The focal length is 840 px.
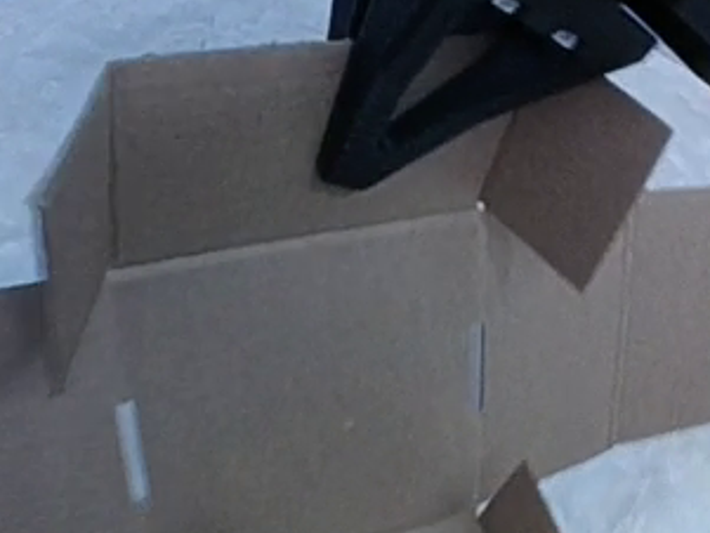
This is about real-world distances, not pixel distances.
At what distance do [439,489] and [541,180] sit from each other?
0.108m

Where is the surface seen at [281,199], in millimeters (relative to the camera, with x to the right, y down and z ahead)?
(-17, -16, 194)

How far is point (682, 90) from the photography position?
526 mm

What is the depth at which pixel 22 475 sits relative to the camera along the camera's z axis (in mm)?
196

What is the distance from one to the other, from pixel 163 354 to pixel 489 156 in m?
0.098

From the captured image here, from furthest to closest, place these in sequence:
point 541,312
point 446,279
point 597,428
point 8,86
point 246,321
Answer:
point 8,86
point 597,428
point 541,312
point 446,279
point 246,321

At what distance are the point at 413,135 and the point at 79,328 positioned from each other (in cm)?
8.8

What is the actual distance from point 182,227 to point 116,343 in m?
0.033

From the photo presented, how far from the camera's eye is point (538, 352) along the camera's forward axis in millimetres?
257

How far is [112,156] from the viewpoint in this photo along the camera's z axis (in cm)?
16.6

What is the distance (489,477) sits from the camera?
0.876ft

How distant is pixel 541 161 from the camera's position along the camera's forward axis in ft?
0.678

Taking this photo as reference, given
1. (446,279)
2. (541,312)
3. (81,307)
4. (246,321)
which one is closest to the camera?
(81,307)

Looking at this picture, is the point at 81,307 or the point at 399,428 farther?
the point at 399,428

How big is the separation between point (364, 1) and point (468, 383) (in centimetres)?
12.4

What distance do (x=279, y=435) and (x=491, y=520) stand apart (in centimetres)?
8.5

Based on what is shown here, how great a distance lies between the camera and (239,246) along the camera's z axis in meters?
0.198

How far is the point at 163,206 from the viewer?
0.591 feet

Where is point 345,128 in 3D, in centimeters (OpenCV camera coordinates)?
(-0.2, -3.0, 17.9)

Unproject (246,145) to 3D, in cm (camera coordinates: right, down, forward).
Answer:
(-2.3, -2.6, 17.9)

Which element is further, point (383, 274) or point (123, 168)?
point (383, 274)

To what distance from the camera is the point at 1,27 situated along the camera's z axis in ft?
1.525

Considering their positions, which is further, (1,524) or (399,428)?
(399,428)
